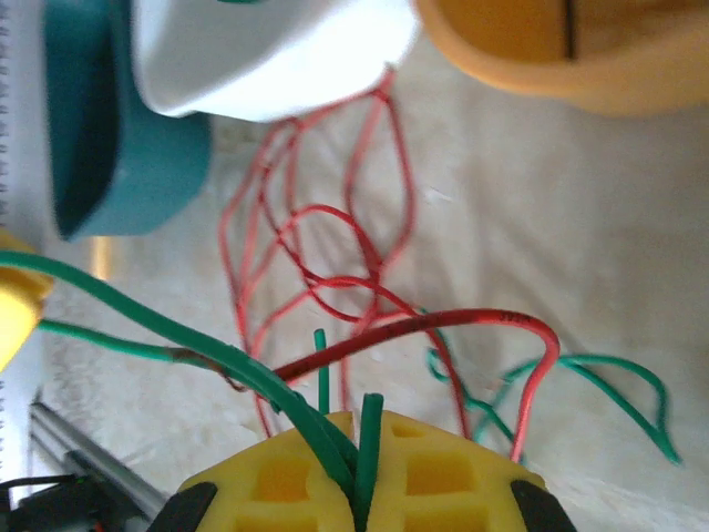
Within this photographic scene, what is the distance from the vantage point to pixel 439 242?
0.604 ft

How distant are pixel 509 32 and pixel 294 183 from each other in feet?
0.477

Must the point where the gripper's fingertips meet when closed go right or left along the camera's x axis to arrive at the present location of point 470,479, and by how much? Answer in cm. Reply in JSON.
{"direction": "right", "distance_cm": 1.7}

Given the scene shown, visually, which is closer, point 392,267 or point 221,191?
point 392,267

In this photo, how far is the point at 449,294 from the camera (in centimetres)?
18.1

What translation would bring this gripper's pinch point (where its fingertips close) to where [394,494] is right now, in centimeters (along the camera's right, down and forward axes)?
(0.5, -0.4, -3.3)

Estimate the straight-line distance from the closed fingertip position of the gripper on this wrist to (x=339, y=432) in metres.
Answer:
0.018

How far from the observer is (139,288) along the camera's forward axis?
1.293ft

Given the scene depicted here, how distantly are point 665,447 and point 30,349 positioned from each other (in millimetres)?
816

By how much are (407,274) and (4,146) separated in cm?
74.8

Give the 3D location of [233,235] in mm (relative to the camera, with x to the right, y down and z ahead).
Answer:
(-81, -23, 290)

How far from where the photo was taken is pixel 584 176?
14.6cm

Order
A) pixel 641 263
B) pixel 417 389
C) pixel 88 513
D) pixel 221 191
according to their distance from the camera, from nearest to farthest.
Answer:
pixel 641 263, pixel 417 389, pixel 221 191, pixel 88 513

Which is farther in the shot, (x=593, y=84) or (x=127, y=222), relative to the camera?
(x=127, y=222)

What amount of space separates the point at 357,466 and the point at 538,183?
12.6cm

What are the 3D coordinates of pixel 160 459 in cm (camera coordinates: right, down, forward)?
(-16.4, 15.8, 36.3)

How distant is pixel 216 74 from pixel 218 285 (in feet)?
0.443

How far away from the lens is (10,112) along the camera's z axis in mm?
664

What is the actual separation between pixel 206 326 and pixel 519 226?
0.765 feet

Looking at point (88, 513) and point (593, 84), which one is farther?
point (88, 513)

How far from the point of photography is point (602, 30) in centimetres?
13.8

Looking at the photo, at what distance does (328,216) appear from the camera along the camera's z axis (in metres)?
0.229

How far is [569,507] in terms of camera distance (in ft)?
0.484

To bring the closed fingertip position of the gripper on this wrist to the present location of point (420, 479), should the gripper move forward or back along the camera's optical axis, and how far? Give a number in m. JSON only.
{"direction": "back", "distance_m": 0.022}

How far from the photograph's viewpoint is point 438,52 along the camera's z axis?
184 mm

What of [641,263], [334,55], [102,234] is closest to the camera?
[641,263]

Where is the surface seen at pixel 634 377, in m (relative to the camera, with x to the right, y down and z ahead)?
(0.088, 0.033, 0.136)
